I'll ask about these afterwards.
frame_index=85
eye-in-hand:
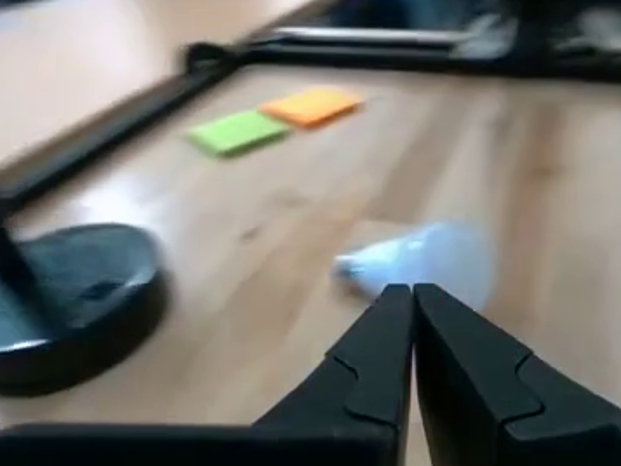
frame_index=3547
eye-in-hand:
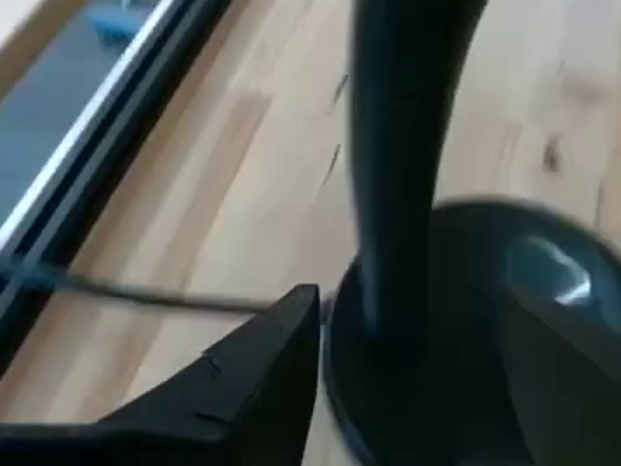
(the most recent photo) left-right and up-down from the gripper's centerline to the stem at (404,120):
0.3 cm to the left, 3.7 cm up
